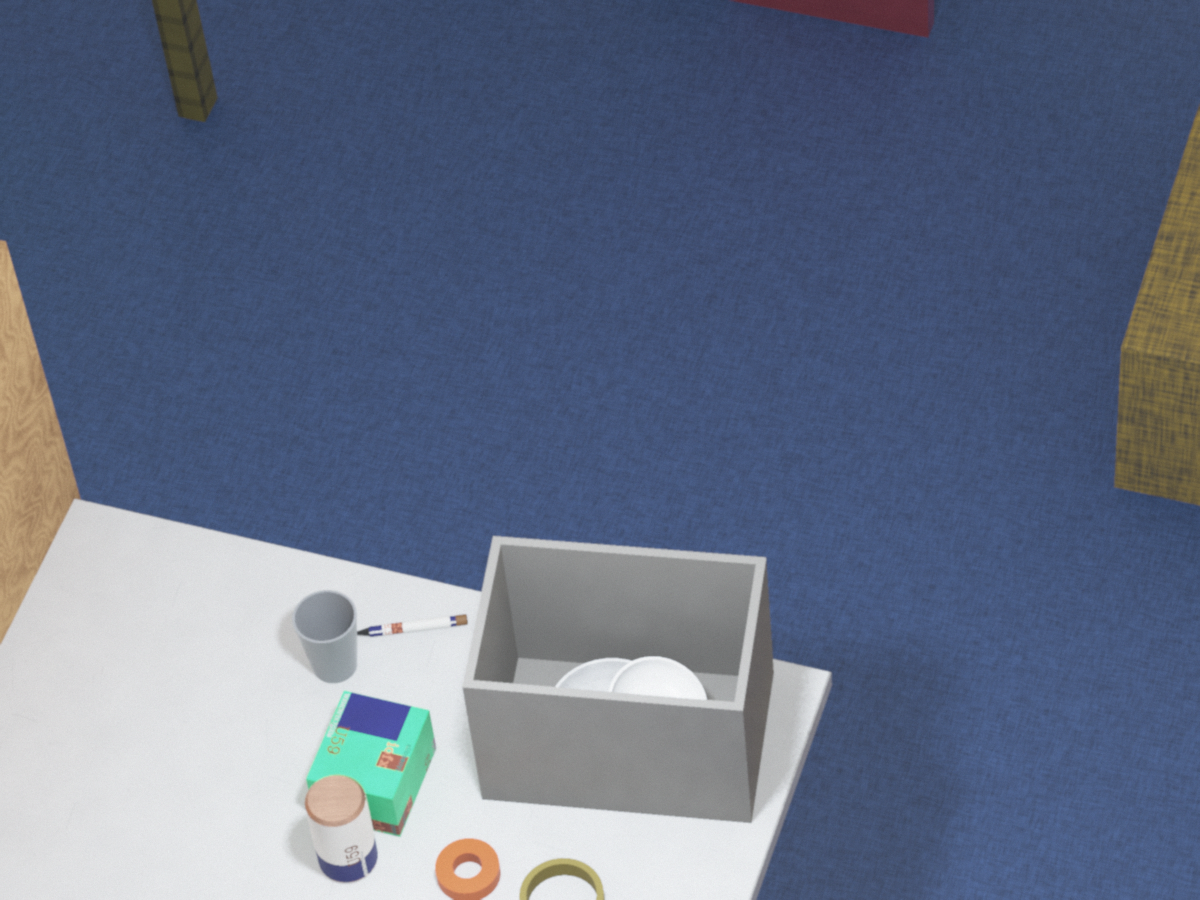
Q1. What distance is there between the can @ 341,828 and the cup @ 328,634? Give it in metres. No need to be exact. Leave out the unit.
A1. 0.3

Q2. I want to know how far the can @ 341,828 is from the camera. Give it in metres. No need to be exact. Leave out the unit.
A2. 4.2

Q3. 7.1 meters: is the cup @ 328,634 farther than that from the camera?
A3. no

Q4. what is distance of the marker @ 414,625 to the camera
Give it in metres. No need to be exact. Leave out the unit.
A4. 4.5

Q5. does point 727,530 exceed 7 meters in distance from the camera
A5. no

